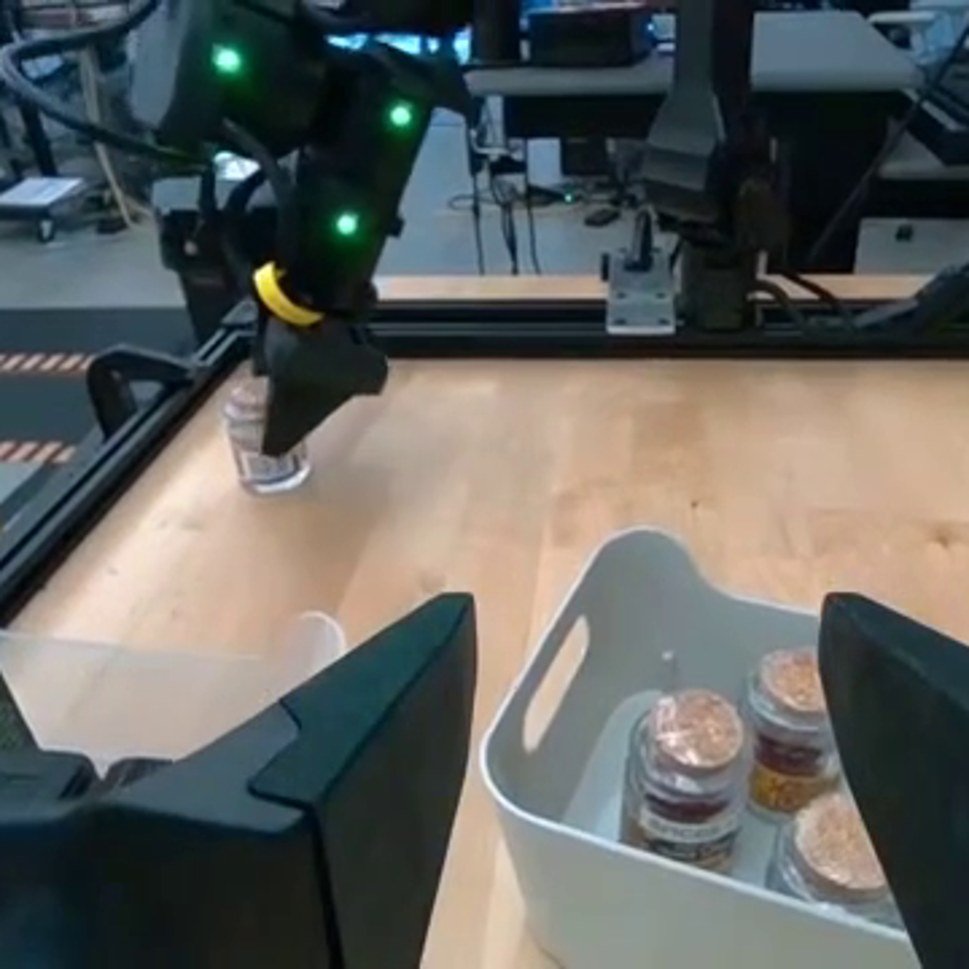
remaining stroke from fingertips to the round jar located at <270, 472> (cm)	38.3
